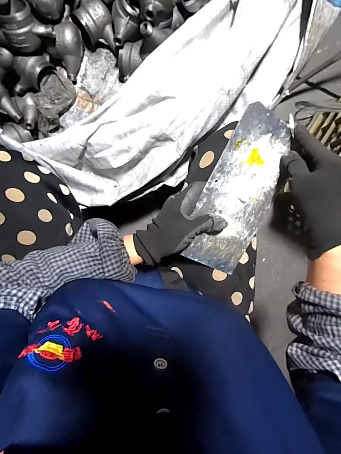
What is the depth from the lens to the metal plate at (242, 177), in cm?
36.1
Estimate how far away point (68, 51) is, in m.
0.61
